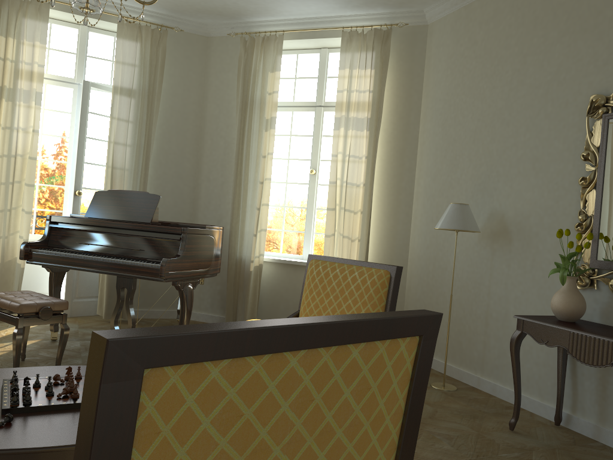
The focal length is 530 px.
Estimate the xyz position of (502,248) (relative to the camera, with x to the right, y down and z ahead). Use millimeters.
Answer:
(1631, 157, 4417)

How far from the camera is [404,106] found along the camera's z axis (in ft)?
18.6

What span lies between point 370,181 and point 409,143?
1.90ft

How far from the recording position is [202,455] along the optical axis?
0.72 meters

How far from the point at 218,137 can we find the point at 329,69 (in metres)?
1.57

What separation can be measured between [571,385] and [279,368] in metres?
3.62

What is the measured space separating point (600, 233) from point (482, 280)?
3.96ft

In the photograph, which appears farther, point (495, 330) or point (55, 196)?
point (55, 196)

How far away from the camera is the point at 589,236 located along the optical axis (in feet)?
11.0

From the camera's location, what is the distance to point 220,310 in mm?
6384

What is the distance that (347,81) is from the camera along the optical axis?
5.77 meters

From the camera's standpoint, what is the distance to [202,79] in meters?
6.55

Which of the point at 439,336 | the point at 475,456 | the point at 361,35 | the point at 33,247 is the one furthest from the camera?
the point at 361,35

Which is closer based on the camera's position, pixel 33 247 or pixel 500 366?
pixel 500 366

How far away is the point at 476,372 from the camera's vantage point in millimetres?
4581

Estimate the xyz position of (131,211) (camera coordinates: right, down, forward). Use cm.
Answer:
(-152, -16, 461)

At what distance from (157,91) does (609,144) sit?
4685 millimetres

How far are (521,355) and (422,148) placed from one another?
234cm

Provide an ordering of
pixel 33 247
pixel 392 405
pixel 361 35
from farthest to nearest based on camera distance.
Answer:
pixel 361 35
pixel 33 247
pixel 392 405

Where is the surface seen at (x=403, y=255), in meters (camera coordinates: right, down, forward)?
(1.03, 0.27, 5.63)

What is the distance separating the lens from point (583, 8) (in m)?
3.88

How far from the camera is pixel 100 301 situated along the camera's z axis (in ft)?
19.6

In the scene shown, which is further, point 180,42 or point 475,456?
point 180,42
